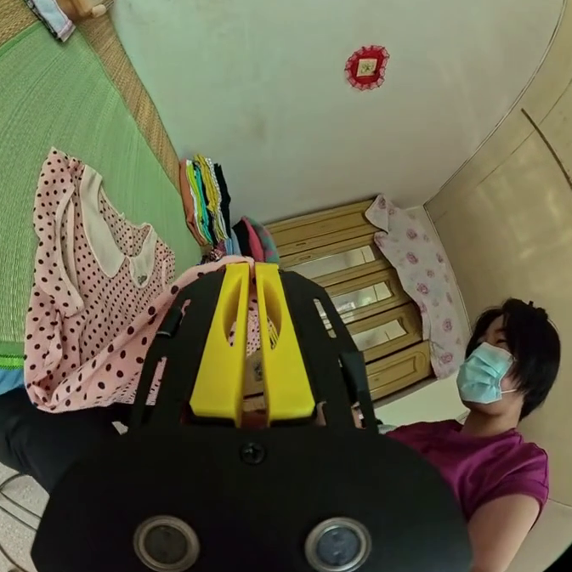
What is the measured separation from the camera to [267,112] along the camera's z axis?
137.2cm

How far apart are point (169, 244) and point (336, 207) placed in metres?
2.489

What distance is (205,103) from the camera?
3.746 feet

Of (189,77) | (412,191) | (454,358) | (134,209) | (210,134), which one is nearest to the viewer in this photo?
(134,209)

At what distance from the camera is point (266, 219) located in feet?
9.426

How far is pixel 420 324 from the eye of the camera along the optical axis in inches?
104.29

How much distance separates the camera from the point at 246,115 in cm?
134.3

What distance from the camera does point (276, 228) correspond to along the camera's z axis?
289.6 cm

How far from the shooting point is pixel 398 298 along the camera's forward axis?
2787 millimetres

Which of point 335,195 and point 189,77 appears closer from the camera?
point 189,77

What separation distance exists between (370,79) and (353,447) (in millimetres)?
2010

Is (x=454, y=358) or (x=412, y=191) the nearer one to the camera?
(x=454, y=358)

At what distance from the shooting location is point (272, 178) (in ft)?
6.935

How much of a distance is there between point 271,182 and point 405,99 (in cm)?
145.7

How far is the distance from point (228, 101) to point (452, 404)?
12.506 feet

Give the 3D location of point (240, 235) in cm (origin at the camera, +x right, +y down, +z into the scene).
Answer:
(-44.4, -49.2, 226.9)

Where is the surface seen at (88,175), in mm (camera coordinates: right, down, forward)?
(-468, -264, 406)

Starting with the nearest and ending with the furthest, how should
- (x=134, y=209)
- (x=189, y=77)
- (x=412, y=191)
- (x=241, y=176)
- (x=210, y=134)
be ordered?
(x=134, y=209)
(x=189, y=77)
(x=210, y=134)
(x=241, y=176)
(x=412, y=191)

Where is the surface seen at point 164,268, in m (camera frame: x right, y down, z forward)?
(-0.449, -0.064, 0.810)

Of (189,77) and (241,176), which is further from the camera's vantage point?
(241,176)

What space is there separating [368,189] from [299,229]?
3.428ft

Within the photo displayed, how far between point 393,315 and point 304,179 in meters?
1.864

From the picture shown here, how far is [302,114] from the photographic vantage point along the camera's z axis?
146.8cm
